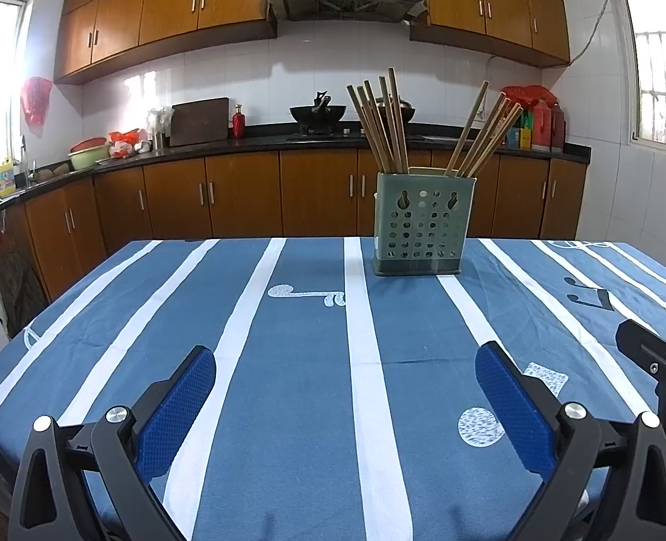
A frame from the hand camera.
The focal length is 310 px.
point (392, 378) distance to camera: 25.7 cm
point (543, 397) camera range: 7.0 cm
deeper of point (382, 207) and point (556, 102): Point (556, 102)
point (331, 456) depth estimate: 18.8 cm
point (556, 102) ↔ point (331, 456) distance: 246.5 cm
